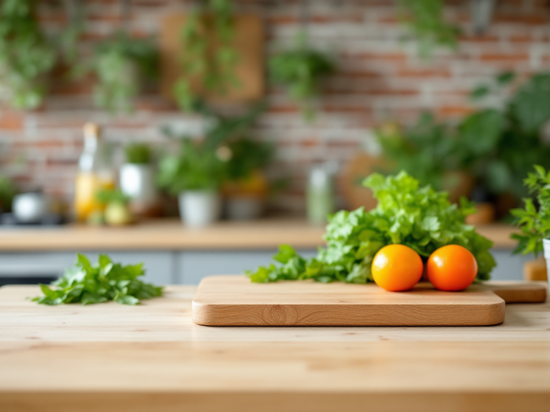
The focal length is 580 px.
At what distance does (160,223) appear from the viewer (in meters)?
2.67

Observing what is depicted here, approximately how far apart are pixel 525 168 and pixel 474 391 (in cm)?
197

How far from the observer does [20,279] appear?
2237mm

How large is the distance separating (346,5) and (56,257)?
178cm

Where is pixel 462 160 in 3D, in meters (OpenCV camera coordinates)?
(0.82, -0.20, 2.55)

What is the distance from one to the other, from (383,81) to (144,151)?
3.97 feet

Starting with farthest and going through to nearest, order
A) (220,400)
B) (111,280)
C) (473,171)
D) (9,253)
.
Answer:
(473,171)
(9,253)
(111,280)
(220,400)

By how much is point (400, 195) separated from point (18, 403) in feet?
2.65

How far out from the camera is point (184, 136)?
277 centimetres

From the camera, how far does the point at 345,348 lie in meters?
0.89

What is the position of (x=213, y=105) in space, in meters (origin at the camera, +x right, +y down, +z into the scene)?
(-0.31, -0.50, 2.89)

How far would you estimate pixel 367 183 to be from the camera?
1244 millimetres

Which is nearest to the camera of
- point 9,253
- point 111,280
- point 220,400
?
point 220,400

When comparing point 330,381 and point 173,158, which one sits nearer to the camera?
point 330,381

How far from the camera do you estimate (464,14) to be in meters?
2.84

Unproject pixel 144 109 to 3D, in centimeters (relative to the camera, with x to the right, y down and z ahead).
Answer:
(-65, -48, 290)

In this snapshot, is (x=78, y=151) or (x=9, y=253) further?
(x=78, y=151)

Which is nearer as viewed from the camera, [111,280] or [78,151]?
[111,280]

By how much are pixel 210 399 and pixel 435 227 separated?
62 centimetres

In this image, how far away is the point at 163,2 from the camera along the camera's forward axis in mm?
2857

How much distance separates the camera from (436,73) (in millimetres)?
2862

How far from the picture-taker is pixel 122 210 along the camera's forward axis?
2491 millimetres

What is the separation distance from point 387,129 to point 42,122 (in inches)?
66.3
